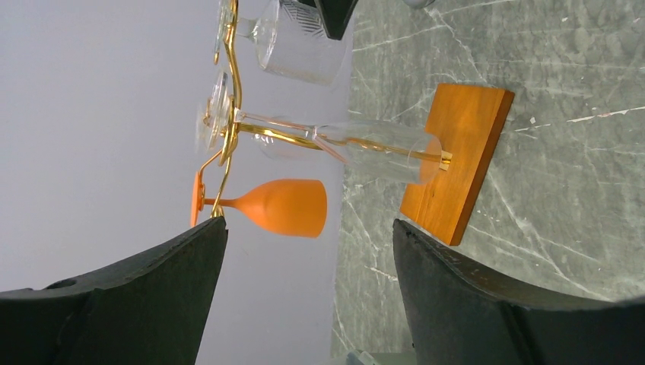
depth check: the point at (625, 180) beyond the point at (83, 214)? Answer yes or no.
No.
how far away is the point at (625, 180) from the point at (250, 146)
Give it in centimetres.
59.6 centimeters.
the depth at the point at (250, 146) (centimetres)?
70.2 centimeters.
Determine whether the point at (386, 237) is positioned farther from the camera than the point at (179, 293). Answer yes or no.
Yes.
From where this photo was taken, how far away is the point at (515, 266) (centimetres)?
38.1 centimeters.
